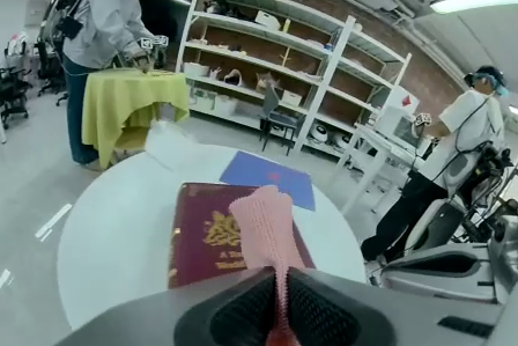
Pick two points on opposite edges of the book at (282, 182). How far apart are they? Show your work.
Actual span ≈ 20.7 cm
Edges: (229, 165), (312, 192)
Span in the image = √((312 - 229)² + (192 - 165)²) = 87 px
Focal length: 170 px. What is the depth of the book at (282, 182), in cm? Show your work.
Depth = focal length · actual span / span in the image = 170 · 20.7 / 87 = 40.4 cm
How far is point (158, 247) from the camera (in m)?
0.188
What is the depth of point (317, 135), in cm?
256.5
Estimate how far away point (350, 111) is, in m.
2.760
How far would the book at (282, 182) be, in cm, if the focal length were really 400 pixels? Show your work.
Depth = focal length · actual span / span in the image = 400 · 20.7 / 87 = 95.2 cm
